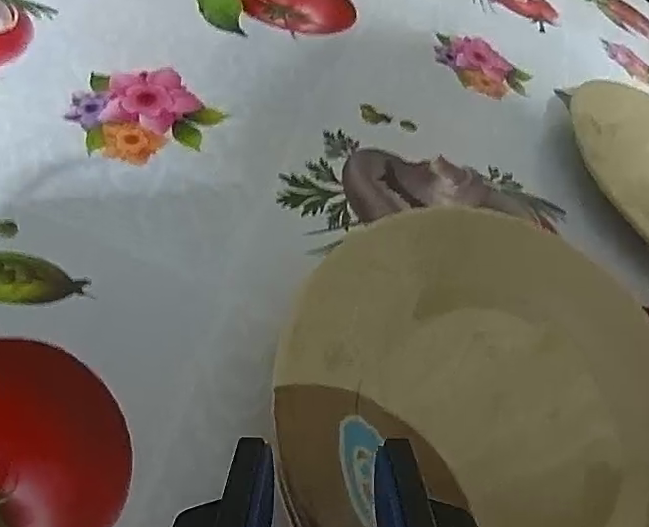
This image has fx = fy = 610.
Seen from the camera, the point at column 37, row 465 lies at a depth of 0.14 m.
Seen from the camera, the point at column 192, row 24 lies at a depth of 0.26 m.
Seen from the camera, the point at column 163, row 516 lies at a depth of 0.14 m.
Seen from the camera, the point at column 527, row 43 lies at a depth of 0.35 m.
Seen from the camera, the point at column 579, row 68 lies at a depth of 0.35 m.
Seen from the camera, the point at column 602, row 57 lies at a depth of 0.38 m.
